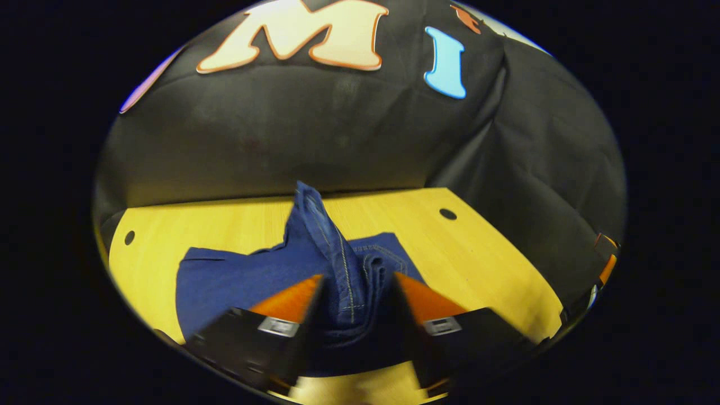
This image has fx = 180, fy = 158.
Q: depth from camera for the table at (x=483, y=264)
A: 284 mm
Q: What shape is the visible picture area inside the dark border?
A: Roughly oval
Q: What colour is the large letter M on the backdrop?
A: The letter M is cream with an orange-brown edge.
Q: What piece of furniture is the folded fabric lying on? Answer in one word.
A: Table
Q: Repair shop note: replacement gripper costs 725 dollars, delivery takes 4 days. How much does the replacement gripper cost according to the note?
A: 725 dollars
